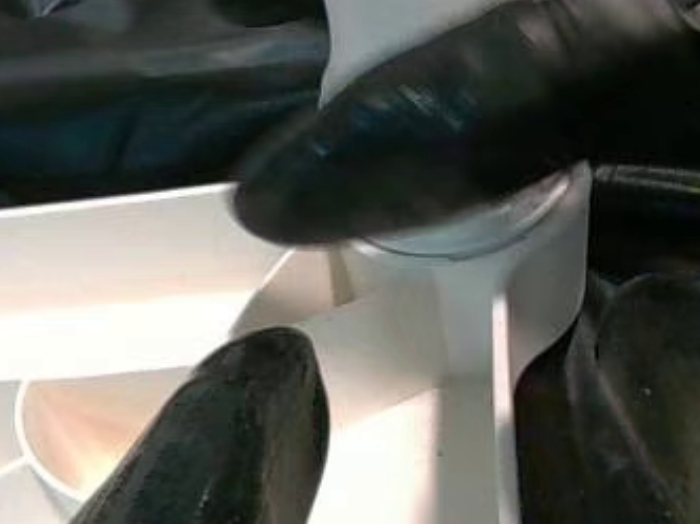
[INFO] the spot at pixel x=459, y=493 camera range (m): 0.158
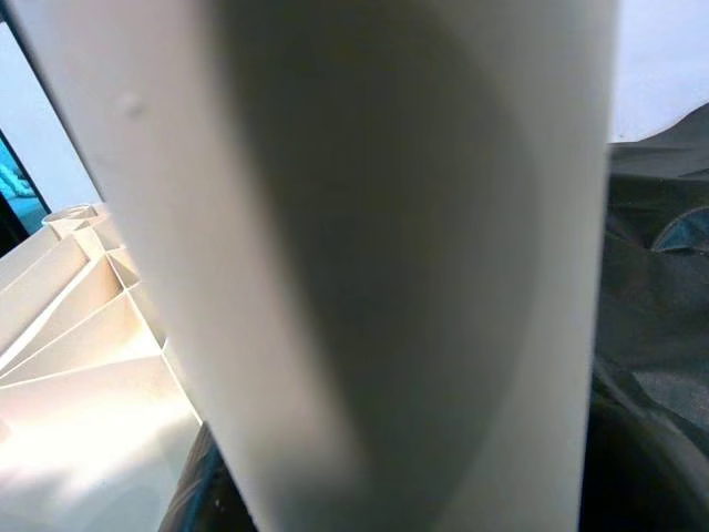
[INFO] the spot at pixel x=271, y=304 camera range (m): 0.048
